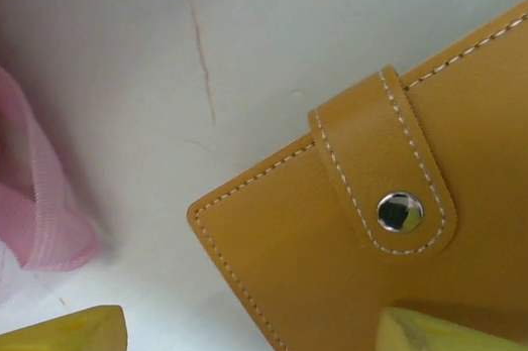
Comparing distances from the fingertips to the tan wallet at (290, 255) and to the pink strap at (26, 215), the shorter one belongs to the tan wallet.
